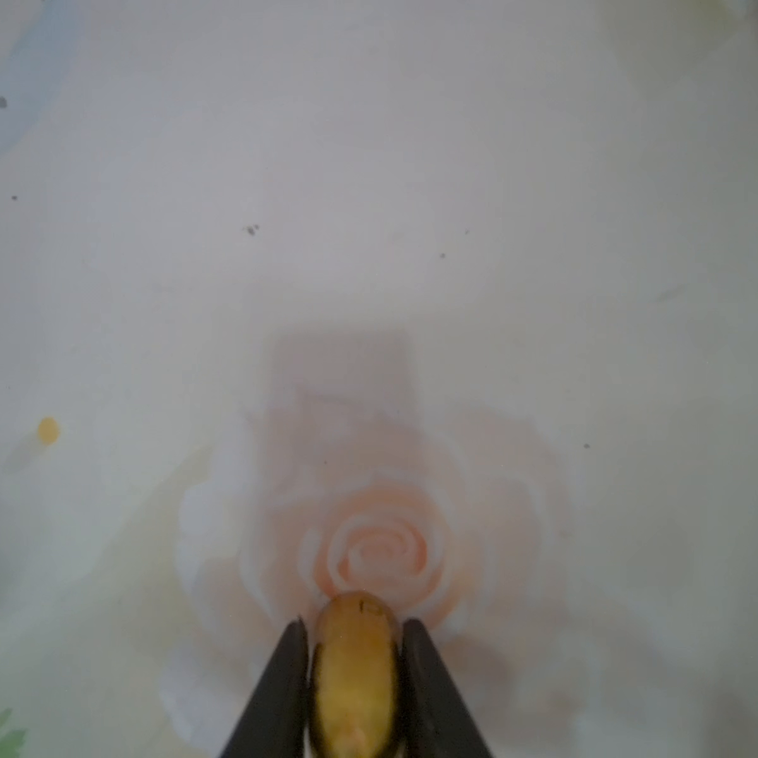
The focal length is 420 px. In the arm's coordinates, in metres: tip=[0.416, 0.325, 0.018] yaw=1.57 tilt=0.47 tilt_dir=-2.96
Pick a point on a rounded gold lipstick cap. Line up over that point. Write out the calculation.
Rounded gold lipstick cap: at (355, 663)
Going straight down, the gripper lands at: (355, 638)
Offset right in the image: about 0.001 m
Offset up in the image: about 0.005 m, ignoring height (the point only appears below the landing spot because of the viewpoint)
Image right, in the arm's axes = (cos(yaw), sin(yaw)) = (cos(1.57), sin(1.57)) = (0.001, 1.000)
Image up, in the arm's axes = (-sin(yaw), cos(yaw)) = (-1.000, 0.001)
Move = offset right * image right + offset up * image up = 0.001 * (0.001, 1.000) + 0.005 * (-1.000, 0.001) = (-0.005, 0.001) m
New position = tip + move = (0.416, 0.325) + (-0.005, 0.001) = (0.411, 0.326) m
Distance to move = sqrt((-0.005)^2 + 0.001^2) = 0.005 m
Lined up already (within 0.02 m)? 0.005 < 0.02, so yes
